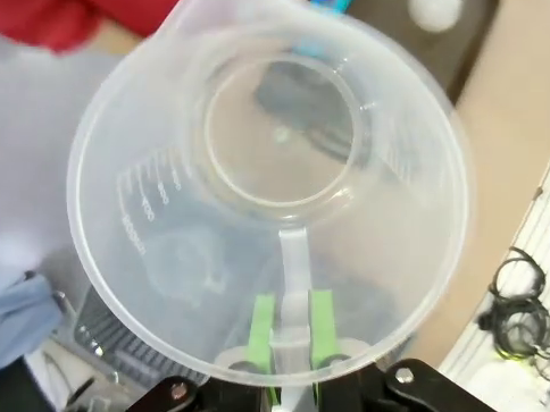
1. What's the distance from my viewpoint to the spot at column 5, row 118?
163.7 cm
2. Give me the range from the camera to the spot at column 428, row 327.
66.0 cm
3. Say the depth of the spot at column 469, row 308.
65.2 cm
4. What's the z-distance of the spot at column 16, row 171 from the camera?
165.9 cm
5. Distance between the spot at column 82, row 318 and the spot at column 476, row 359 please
79.0 cm
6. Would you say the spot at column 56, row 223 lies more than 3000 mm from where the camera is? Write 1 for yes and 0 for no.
0
